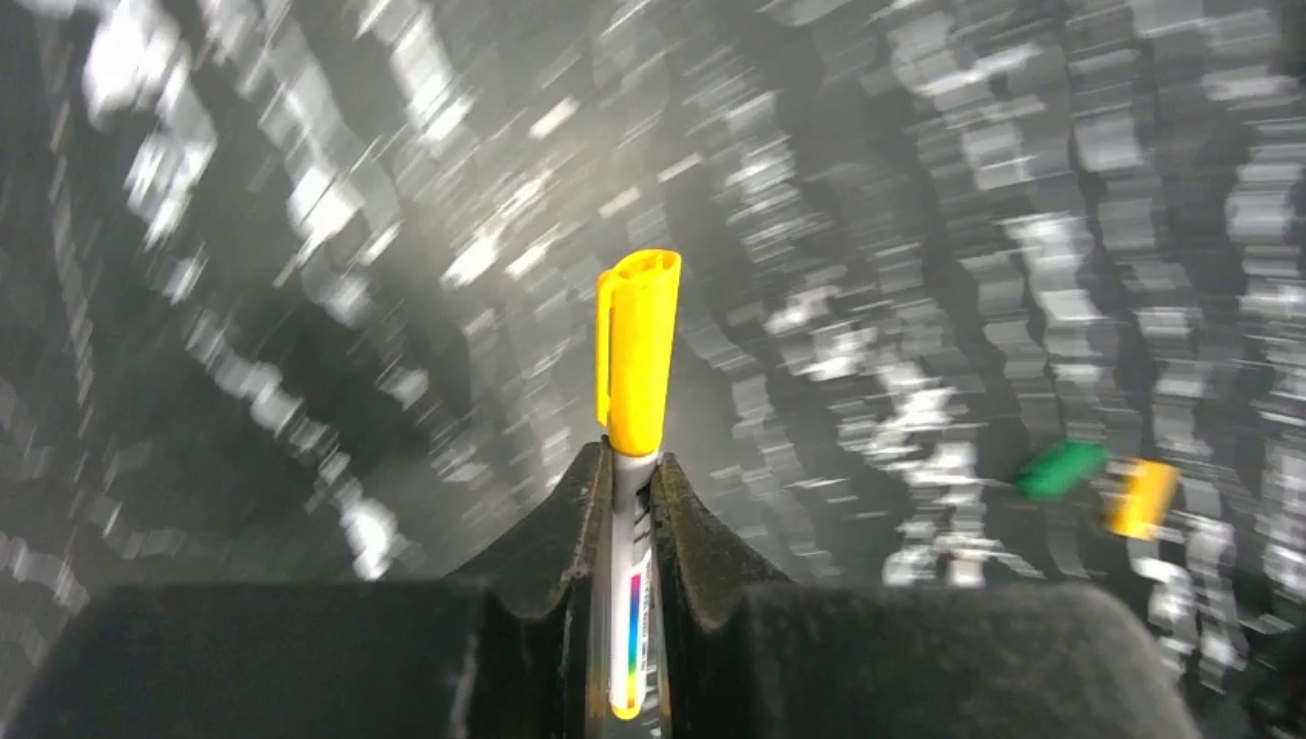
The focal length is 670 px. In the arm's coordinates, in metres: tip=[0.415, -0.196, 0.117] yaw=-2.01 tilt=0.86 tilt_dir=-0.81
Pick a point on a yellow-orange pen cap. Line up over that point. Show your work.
Yellow-orange pen cap: at (641, 284)
Where the gripper would land: (533, 405)
Offset right in the picture ≈ -0.010 m (as if seen from straight overhead; perspective puts the point's pixel right of the landing spot)
Offset up in the picture ≈ 0.037 m
Picture right, in the arm's axes = (cos(yaw), sin(yaw)) = (cos(-2.01), sin(-2.01)) = (-0.425, -0.905)
Picture up, in the arm's axes = (-sin(yaw), cos(yaw)) = (0.905, -0.425)
Move = offset right × picture right + offset up × picture up = -0.010 × (-0.425, -0.905) + 0.037 × (0.905, -0.425) = (0.038, -0.007) m
Target = tip + move = (0.415, -0.196) + (0.038, -0.007) = (0.453, -0.203) m
Distance to move = √(0.038² + (-0.007)²) = 0.039 m
Already lined up (within 0.02 m)? 0.039 ≥ 0.02, so no
